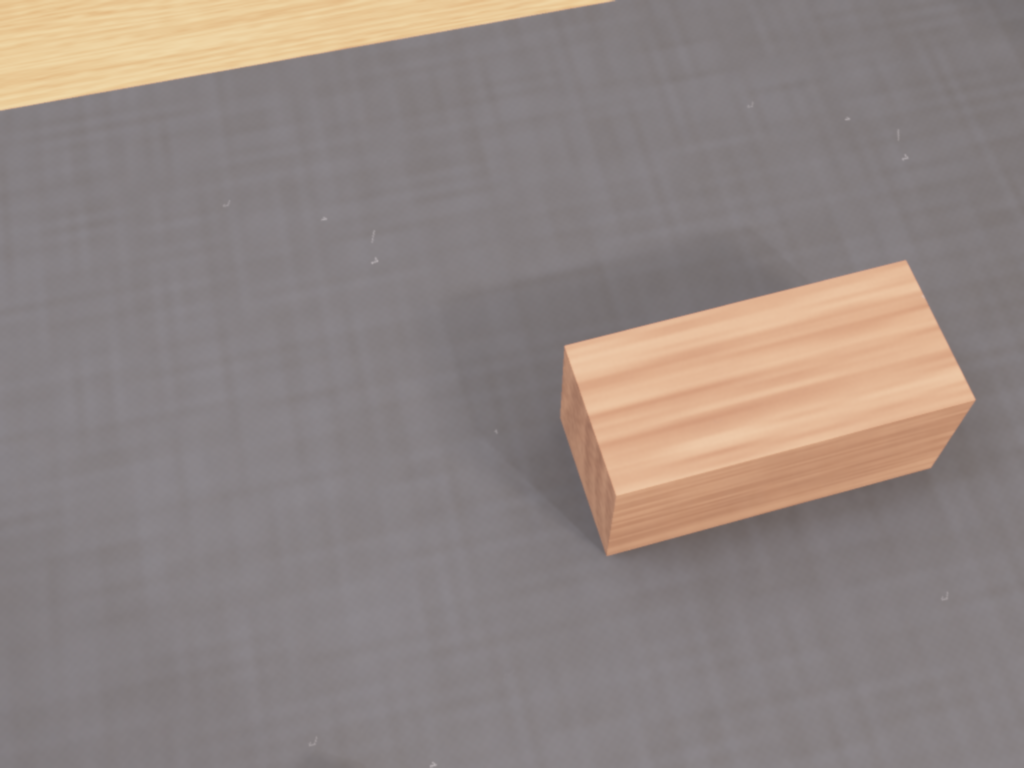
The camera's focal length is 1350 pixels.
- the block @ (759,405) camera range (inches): 12.1
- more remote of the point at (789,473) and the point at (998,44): point at (998,44)
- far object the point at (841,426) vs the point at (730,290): point at (730,290)
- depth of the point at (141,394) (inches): 13.9
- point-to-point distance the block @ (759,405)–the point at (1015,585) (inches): 3.2
